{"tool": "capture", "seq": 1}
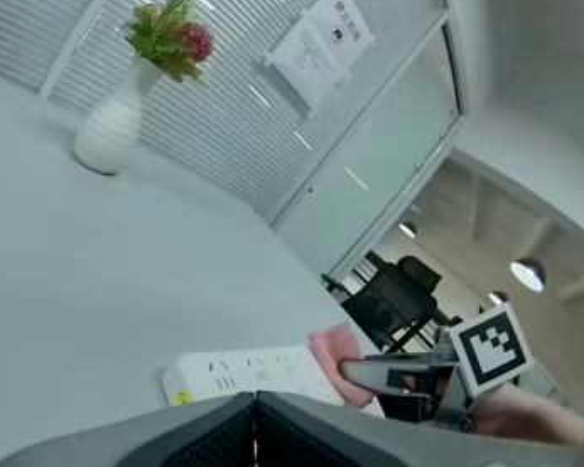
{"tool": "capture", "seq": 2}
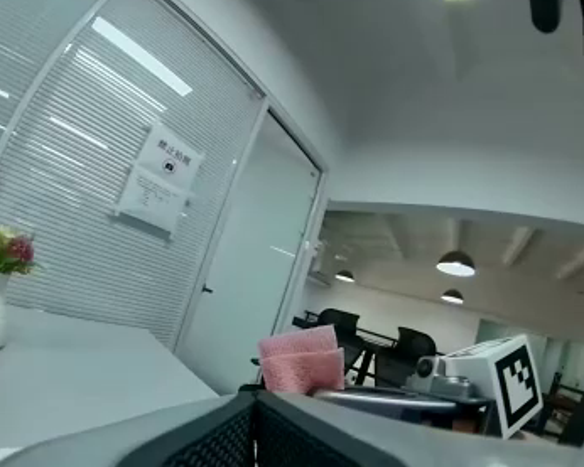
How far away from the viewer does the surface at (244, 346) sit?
approximately 1.866 metres

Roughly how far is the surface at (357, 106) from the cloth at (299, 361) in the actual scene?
approximately 3.460 metres

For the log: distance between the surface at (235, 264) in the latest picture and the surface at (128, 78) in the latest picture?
approximately 1.322 metres

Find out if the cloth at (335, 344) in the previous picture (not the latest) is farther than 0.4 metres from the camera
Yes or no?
no

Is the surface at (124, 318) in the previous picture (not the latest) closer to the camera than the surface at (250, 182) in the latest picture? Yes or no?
yes

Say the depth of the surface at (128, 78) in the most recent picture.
approximately 1.038 metres

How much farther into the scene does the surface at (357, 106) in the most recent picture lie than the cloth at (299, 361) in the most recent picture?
approximately 2.911 metres

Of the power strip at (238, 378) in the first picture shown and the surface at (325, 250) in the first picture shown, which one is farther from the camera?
the surface at (325, 250) in the first picture shown

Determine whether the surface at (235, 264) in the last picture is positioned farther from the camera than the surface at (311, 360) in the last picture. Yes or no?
yes

